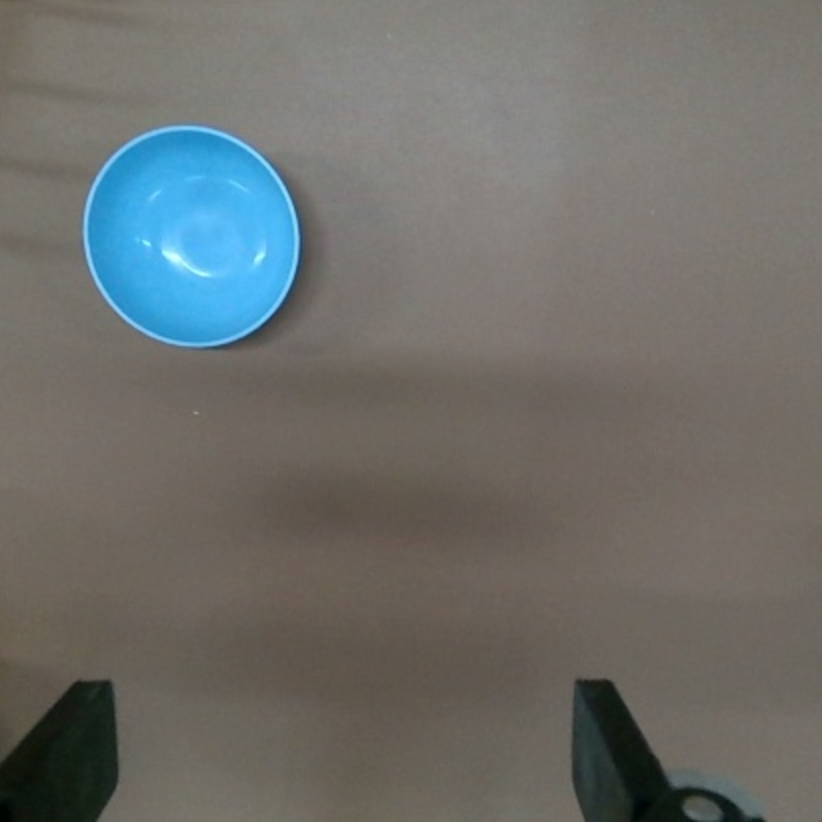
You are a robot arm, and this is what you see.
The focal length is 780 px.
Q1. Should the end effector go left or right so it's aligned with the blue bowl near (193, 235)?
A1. left

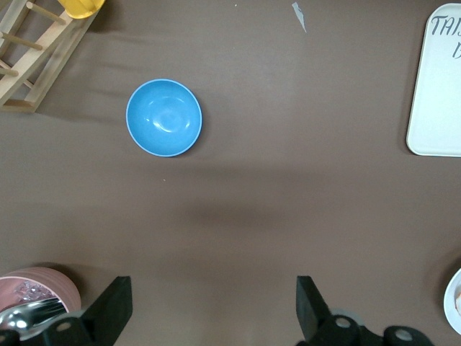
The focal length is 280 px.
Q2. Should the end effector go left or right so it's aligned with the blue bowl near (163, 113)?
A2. left

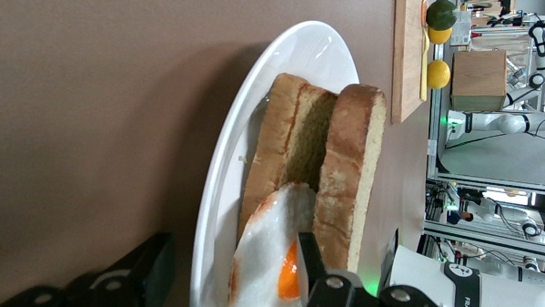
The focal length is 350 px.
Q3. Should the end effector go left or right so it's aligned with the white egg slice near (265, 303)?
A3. right

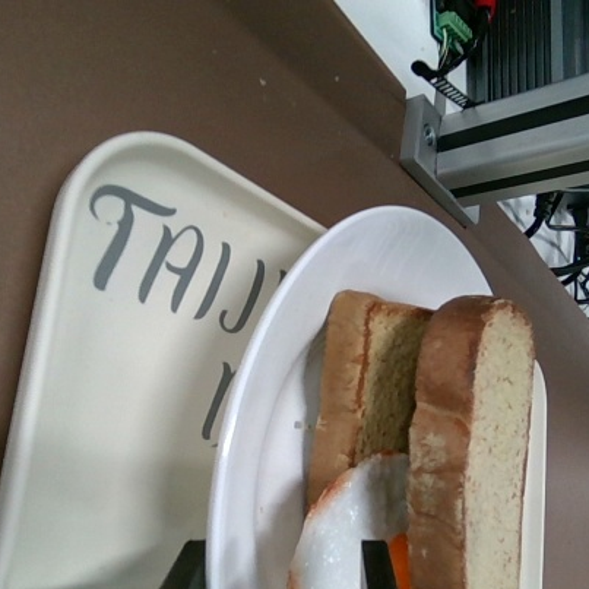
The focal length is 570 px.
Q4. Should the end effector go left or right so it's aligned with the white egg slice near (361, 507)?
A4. right

